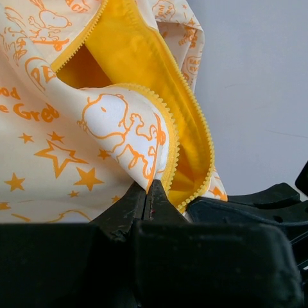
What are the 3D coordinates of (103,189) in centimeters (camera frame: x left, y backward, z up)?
(2.8, -14.0, -1.9)

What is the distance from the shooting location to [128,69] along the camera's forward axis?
206mm

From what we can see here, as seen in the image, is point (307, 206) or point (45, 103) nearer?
point (45, 103)

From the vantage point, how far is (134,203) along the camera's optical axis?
0.102 meters

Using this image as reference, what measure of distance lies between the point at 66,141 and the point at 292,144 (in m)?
0.569

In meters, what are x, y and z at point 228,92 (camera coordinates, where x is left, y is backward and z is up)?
(-0.195, -0.660, 0.161)

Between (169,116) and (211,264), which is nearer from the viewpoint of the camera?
(211,264)

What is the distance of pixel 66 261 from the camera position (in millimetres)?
32

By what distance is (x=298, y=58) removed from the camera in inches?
22.45

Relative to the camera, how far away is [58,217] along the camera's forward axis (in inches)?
5.55

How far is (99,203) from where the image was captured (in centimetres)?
14.3

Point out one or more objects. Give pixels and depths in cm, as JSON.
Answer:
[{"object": "yellow zipper teeth", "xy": [174, 144], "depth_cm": 15.2}]

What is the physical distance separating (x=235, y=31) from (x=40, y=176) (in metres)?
0.673

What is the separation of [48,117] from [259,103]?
578 mm

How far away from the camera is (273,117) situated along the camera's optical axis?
23.59 inches

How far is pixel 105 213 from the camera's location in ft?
0.299

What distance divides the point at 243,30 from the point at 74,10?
519 mm

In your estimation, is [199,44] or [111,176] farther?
[199,44]
